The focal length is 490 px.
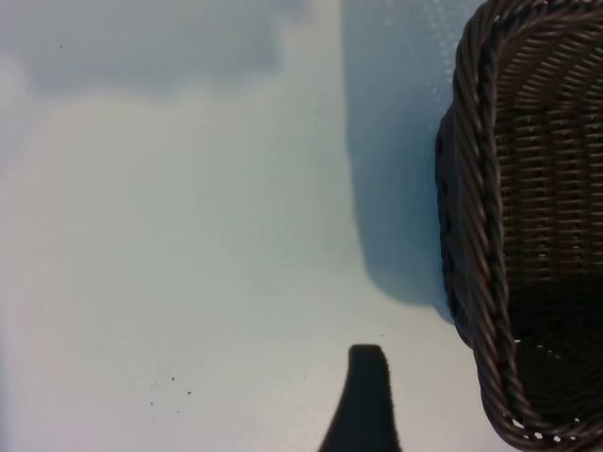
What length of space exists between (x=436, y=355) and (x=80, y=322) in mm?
242

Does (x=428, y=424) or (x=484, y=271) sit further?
(x=428, y=424)

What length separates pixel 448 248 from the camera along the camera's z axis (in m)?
0.329

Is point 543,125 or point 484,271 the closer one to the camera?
point 484,271

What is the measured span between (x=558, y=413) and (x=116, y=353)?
262 mm

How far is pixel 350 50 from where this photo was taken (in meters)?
0.333

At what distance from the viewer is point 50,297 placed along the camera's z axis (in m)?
0.301

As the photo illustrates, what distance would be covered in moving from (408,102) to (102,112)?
20.3cm

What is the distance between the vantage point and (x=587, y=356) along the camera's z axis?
0.326 meters

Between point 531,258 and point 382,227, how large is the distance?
10.7 centimetres

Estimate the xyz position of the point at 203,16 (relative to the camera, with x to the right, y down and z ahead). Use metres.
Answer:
(-0.066, -0.126, 0.313)

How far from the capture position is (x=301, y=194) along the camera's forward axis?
12.97 inches

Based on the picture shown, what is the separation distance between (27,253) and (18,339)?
0.172ft

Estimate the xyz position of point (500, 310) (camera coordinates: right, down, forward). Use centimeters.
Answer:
(9.6, 4.8, 24.4)

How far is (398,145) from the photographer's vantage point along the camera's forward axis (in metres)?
0.342

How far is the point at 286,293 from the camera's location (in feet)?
1.082

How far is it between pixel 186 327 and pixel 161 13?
0.201 metres

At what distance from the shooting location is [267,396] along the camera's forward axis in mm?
330

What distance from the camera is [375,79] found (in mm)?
338

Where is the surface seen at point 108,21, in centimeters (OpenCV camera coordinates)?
(-12.2, -11.9, 30.3)
